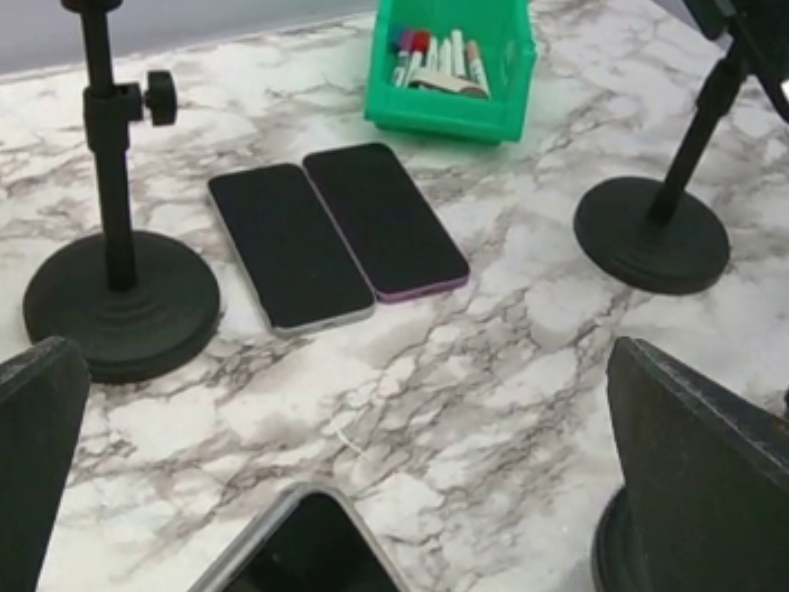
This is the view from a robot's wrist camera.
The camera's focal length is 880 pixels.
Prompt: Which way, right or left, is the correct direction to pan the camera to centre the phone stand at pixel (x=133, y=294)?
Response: Left

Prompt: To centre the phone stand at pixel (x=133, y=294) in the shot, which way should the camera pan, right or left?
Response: Left

